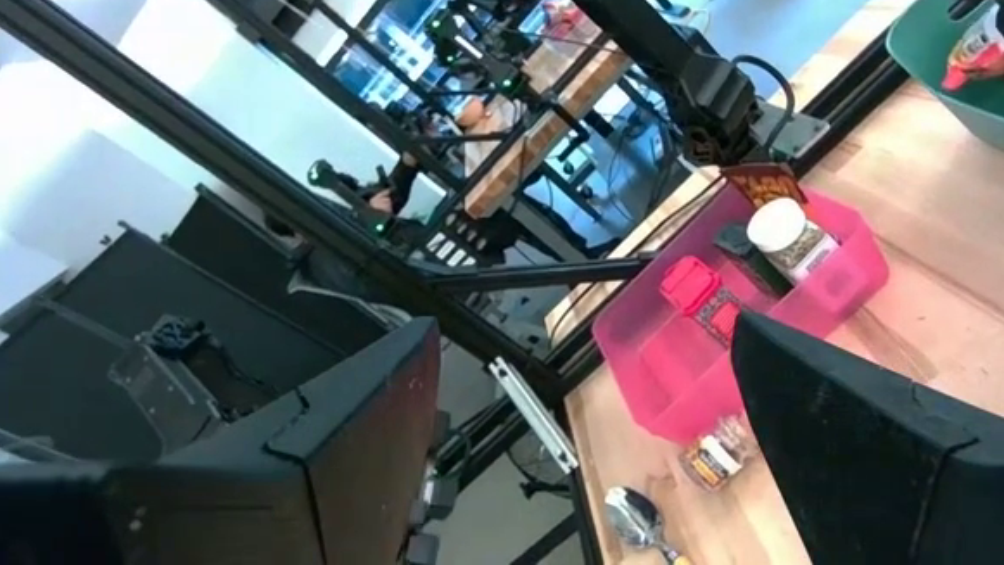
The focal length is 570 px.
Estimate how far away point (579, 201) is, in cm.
264.7
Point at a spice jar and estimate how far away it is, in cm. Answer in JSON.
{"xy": [787, 237], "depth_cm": 43.4}
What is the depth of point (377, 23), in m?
4.355
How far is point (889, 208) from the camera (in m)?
0.512
